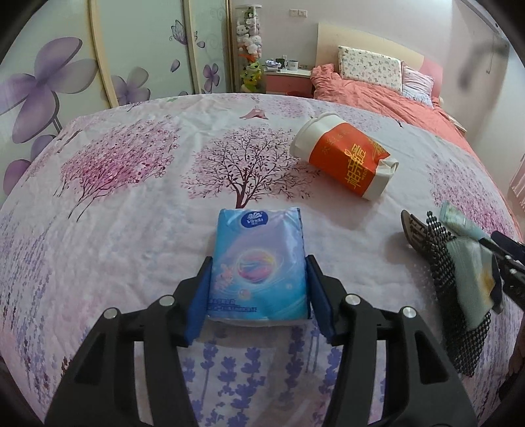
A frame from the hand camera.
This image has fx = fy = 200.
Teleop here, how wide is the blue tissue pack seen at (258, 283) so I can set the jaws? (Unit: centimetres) 5.0 cm.
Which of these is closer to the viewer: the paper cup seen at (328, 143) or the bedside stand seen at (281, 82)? The paper cup.
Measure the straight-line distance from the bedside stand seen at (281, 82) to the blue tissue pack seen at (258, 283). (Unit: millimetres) 1913 mm.
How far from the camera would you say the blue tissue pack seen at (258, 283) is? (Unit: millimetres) 97 mm.
